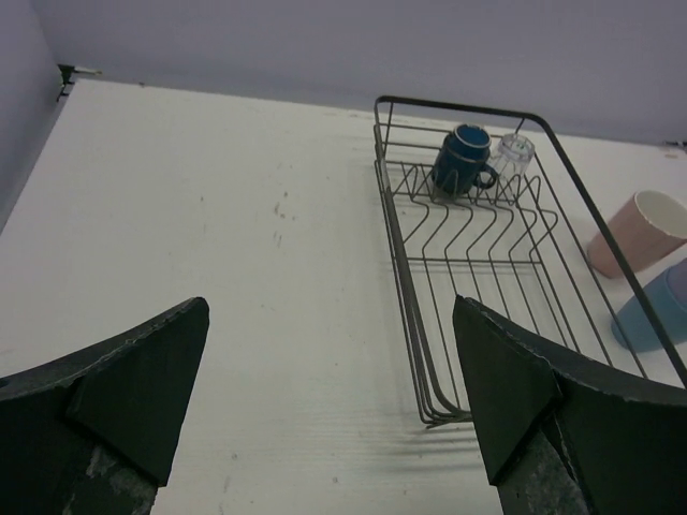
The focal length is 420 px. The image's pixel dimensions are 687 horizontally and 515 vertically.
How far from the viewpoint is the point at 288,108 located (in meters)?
0.670

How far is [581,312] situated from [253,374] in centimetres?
41.7

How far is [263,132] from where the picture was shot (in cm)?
62.6

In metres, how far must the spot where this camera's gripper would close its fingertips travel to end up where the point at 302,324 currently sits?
0.315

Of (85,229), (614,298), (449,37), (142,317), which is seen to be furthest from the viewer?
(449,37)

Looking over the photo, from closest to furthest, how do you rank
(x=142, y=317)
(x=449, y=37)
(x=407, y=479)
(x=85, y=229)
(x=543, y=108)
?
(x=407, y=479) → (x=142, y=317) → (x=85, y=229) → (x=449, y=37) → (x=543, y=108)

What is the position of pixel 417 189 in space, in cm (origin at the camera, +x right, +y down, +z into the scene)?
(9.8, -10.5, 61.4)

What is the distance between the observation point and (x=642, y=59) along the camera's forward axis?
712 mm

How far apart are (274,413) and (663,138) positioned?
0.958 meters

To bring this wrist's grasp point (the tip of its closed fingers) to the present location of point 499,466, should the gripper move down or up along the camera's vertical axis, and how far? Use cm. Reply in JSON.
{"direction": "down", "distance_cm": 2.7}

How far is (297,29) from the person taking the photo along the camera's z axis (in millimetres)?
624

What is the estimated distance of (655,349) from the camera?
1.647 ft

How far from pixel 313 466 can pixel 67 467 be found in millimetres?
332

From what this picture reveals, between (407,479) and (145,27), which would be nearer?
(407,479)

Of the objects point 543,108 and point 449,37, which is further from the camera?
point 543,108

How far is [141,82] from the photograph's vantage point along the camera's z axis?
668 mm

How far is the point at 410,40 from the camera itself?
65.3 cm

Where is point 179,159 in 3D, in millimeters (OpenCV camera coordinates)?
(-231, -138, 565)

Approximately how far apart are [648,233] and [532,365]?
533mm

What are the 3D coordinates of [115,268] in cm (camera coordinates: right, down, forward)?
(-25.7, 0.9, 45.4)

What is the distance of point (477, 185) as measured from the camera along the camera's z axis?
0.590 metres

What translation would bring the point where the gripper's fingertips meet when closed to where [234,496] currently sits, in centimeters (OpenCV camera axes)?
(-9.1, 17.7, 20.7)

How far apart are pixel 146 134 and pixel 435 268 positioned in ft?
1.435

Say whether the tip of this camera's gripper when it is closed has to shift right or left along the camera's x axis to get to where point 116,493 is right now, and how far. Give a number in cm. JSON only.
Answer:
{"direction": "left", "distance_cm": 4.7}

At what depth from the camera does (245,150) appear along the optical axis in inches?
23.51

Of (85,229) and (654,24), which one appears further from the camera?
(654,24)

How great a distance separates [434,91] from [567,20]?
8.83 inches
